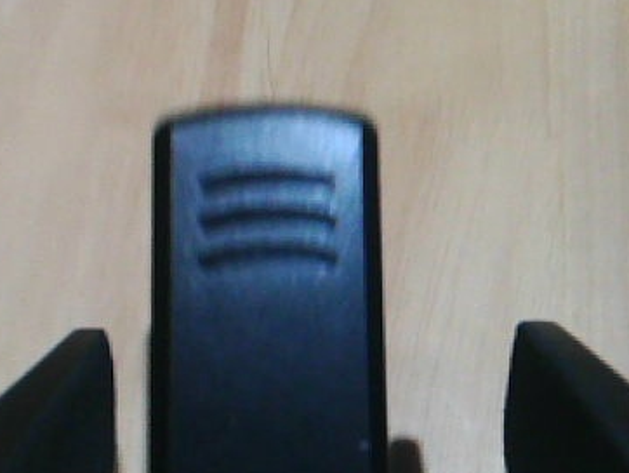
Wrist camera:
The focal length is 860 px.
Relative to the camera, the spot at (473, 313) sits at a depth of 20.5 cm.
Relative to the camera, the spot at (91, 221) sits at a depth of 21.5 cm.
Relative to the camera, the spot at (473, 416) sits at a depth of 19.5 cm.
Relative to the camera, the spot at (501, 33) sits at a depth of 24.6 cm.
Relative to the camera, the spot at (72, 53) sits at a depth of 24.0 cm.
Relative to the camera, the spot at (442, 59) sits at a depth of 24.1 cm.
